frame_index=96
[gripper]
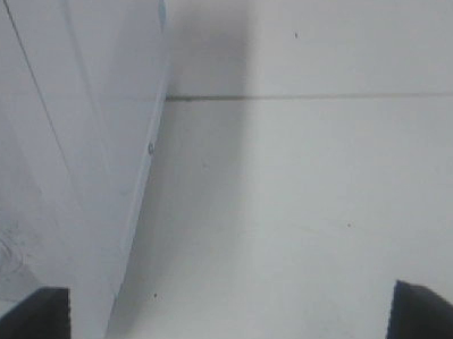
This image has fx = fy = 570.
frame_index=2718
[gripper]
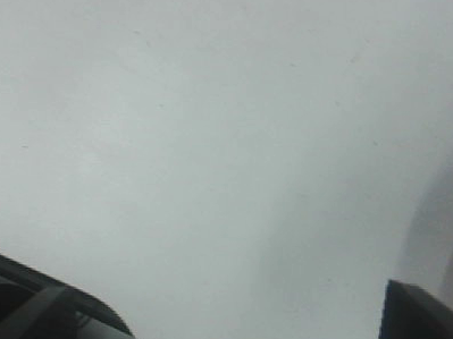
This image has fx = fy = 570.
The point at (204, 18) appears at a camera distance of 0.285 m.
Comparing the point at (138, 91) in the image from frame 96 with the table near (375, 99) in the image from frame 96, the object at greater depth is the table near (375, 99) in the image from frame 96.
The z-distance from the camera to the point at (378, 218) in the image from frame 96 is 0.418 m.
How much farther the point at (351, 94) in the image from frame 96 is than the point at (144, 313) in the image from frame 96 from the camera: 0.145 m.
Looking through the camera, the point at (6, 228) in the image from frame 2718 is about 0.290 m away.
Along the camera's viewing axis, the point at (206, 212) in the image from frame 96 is 0.431 m out.
